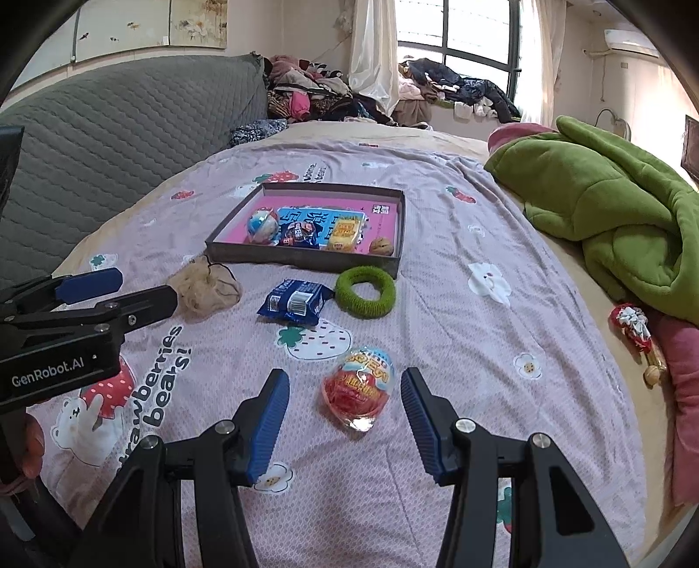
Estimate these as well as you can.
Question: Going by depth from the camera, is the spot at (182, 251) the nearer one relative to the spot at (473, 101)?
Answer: Yes

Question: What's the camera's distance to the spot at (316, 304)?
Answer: 29.0 cm

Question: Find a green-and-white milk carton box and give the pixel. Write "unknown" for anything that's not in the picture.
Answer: unknown

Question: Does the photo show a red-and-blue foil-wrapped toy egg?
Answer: Yes

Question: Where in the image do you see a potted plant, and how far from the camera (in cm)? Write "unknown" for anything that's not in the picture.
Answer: unknown

